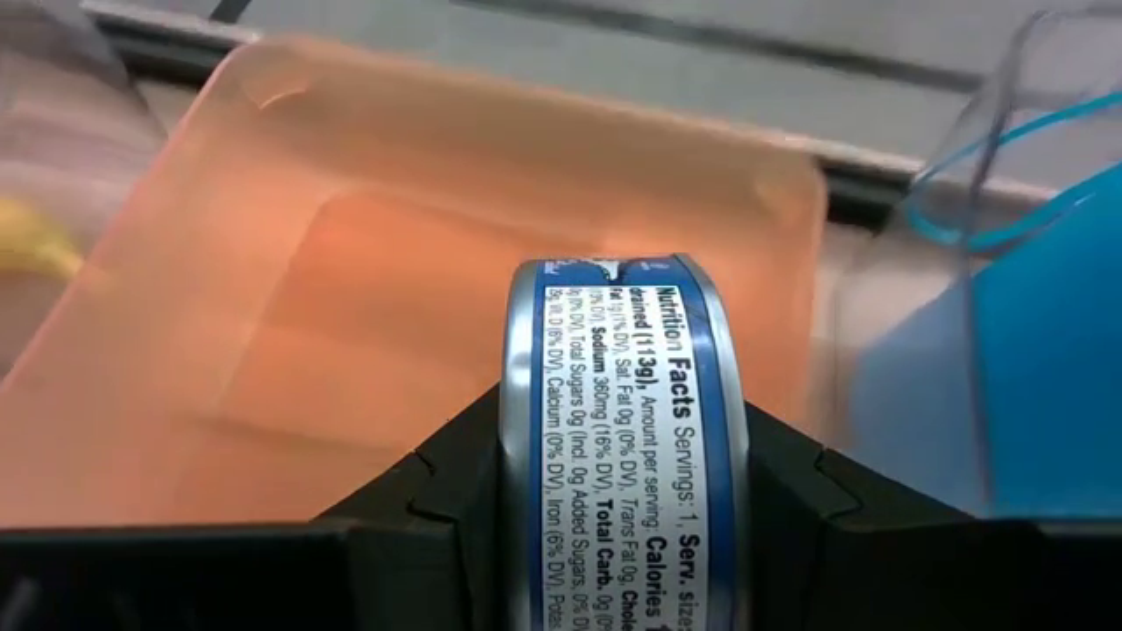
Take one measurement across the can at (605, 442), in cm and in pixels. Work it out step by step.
True size ≈ 3.3 cm
Edge pixels: (502, 442), (747, 442)
Size in pixels = 747 - 502 = 245 px
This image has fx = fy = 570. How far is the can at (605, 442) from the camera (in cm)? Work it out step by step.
Depth = focal length × true size / size in pixels = 570 × 3.3 / 245 = 7.7 cm
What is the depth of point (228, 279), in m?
0.193
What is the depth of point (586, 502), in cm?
7.5
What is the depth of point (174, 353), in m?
0.178
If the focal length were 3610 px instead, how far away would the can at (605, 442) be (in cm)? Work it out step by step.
Depth = focal length × true size / size in pixels = 3610 × 3.3 / 245 = 48.6 cm
